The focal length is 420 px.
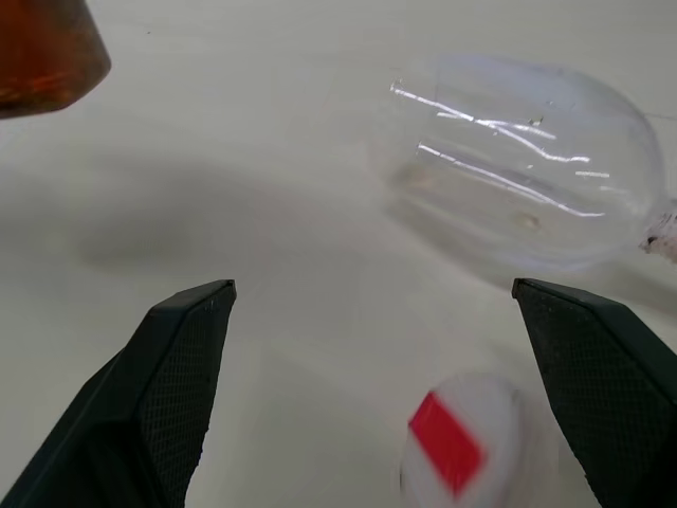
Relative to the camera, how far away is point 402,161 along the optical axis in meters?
0.20

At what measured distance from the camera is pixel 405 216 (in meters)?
0.18

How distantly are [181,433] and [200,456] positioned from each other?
0.01 meters

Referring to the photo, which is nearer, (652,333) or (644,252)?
(652,333)

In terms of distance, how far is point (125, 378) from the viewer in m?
0.06

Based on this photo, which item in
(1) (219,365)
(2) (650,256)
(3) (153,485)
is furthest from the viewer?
(2) (650,256)

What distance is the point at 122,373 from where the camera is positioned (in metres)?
0.06

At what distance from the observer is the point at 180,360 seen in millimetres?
69

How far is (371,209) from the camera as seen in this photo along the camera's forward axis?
0.614 ft

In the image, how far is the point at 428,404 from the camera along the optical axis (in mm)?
116

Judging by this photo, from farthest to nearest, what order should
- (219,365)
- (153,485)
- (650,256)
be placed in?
(650,256) > (219,365) > (153,485)

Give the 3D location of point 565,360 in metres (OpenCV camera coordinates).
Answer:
(0.045, 0.021, 0.080)

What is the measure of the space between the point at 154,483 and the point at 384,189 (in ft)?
0.51

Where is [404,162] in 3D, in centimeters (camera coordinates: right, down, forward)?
(3.5, -4.5, 20.4)

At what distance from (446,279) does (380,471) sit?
73 mm

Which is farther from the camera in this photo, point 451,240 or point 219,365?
point 451,240

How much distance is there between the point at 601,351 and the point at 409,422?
0.06 metres

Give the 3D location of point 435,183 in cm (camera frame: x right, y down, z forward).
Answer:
(4.7, -3.2, 19.2)

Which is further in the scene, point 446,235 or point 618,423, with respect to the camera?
point 446,235

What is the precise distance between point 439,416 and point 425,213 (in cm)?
9.2

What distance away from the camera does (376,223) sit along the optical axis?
0.594ft

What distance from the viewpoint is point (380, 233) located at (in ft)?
0.58
